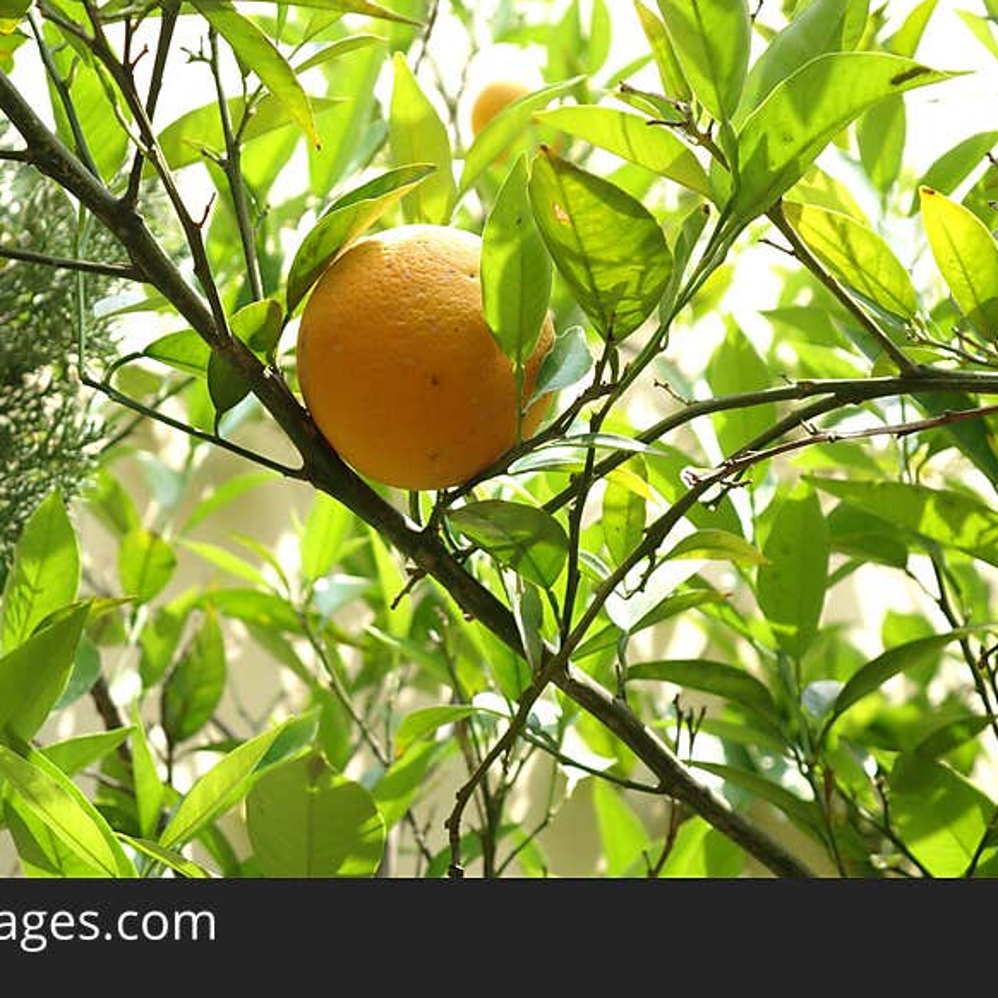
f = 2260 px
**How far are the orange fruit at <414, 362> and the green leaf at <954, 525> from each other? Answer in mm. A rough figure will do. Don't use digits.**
Two hundred forty millimetres.

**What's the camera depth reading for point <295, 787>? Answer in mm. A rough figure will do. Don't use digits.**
Six hundred thirty-two millimetres.

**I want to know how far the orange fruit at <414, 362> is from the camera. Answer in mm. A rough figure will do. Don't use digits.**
Five hundred eighty-seven millimetres.

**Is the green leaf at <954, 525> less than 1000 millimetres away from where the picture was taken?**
Yes.

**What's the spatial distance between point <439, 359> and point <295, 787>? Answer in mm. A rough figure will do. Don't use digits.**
One hundred thirty-two millimetres.

